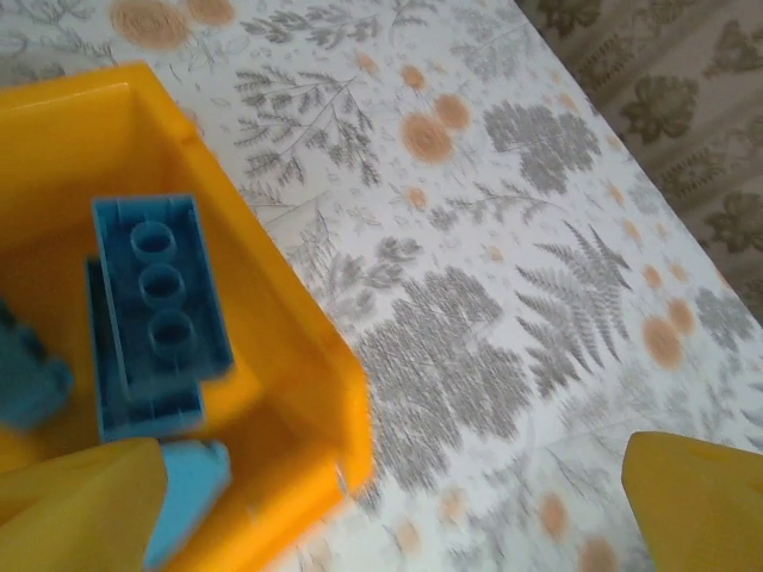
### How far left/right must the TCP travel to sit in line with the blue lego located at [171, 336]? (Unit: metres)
left 0.070 metres

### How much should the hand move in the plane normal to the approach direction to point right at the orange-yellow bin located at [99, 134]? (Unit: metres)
left 0.105 metres / up 0.049 metres

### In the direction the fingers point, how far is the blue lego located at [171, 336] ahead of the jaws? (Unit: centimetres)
5.6 centimetres

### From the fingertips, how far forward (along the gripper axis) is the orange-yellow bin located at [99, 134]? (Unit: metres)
0.103 metres

